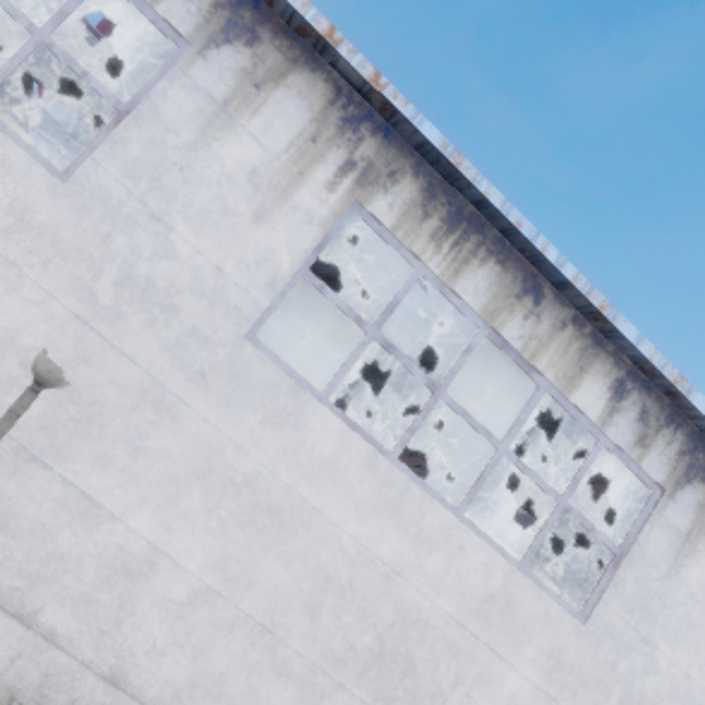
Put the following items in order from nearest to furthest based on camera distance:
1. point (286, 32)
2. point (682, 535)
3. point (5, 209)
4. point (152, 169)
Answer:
point (5, 209) → point (152, 169) → point (286, 32) → point (682, 535)

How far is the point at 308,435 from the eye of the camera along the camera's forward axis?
8492mm

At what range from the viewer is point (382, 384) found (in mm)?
20158

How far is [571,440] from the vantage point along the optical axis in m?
14.7

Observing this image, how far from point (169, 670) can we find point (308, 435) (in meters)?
2.85

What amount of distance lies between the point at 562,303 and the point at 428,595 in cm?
398

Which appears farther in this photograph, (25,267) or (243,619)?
(243,619)

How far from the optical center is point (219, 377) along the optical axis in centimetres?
817

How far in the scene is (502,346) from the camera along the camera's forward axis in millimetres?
9552

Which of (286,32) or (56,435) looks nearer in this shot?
(56,435)

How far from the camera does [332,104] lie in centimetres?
887

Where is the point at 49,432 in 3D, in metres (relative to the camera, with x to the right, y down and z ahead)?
(-3.04, 0.81, 7.50)

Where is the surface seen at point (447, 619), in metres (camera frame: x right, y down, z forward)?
(1.09, 3.14, 8.96)

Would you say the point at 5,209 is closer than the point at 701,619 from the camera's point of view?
Yes

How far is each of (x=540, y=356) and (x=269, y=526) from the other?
157 inches

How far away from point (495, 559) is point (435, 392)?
84.7 inches

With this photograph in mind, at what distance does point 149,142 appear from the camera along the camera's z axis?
8069 mm

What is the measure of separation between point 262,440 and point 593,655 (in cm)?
510

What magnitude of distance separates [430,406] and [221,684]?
12.7 ft

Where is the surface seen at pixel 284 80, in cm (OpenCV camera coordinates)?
(-79, -304, 867)

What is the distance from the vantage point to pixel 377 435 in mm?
22910

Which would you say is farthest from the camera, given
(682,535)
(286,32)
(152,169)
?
(682,535)

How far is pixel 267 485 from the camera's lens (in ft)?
27.2
